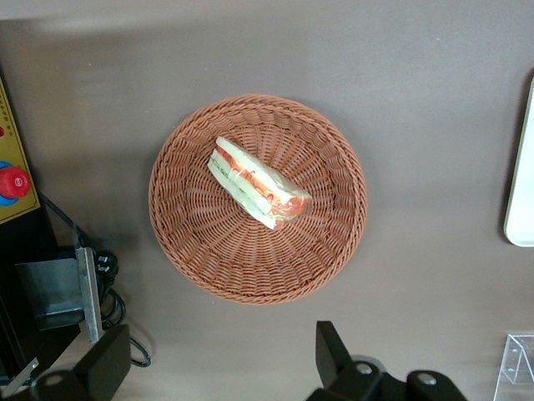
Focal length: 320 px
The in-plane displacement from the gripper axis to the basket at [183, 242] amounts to 111 millimetres left and 54 millimetres down.
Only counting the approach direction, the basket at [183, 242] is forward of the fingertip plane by 306 millimetres.
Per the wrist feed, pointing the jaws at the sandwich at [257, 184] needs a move up.
